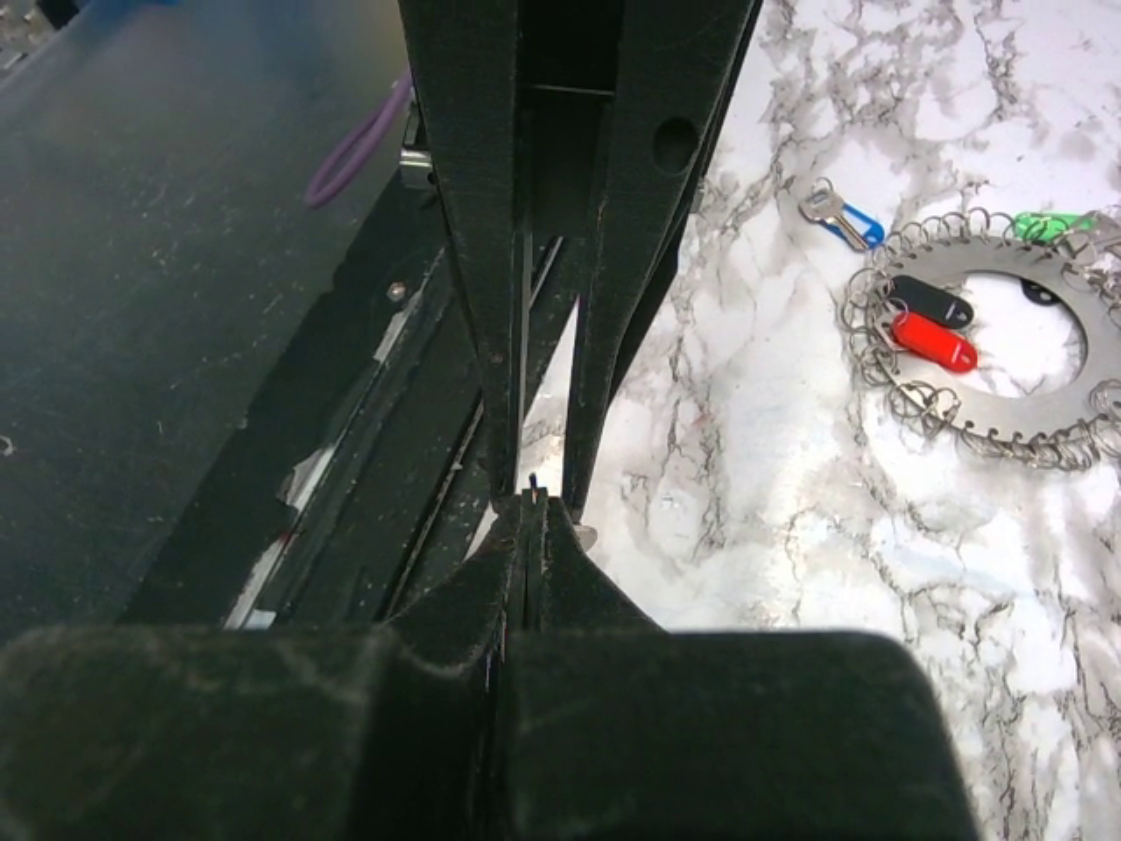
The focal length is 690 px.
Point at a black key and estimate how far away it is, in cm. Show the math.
Pixel: (923, 298)
Endpoints: (893, 287), (973, 320)
Span in pixels = sqrt((973 - 893)^2 + (320 - 287)^2) = 87 px
Actual span: about 4.6 cm
Distance from the camera = focal length * actual span / span in pixels = 690 * 4.6 / 87 = 36.5 cm
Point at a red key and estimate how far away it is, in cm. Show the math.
Pixel: (936, 342)
Endpoints: (893, 321), (977, 365)
Span in pixels = sqrt((977 - 893)^2 + (365 - 321)^2) = 95 px
Actual span: about 4.9 cm
Distance from the camera = focal length * actual span / span in pixels = 690 * 4.9 / 95 = 35.6 cm
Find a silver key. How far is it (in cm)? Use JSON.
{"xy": [824, 205], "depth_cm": 43.0}
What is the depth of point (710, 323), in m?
0.40
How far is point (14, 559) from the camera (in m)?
0.36
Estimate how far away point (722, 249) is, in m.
0.42
